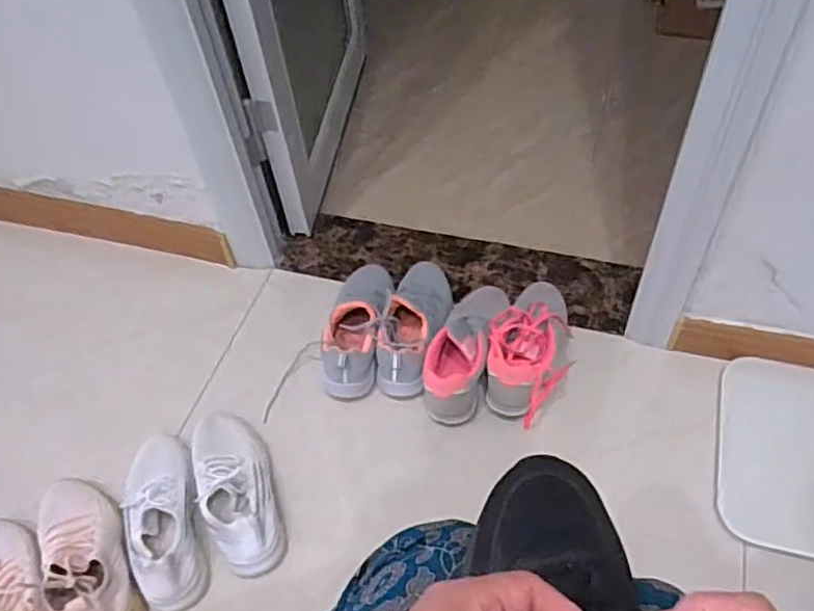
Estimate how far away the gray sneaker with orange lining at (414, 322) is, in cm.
105.7
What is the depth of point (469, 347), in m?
0.98
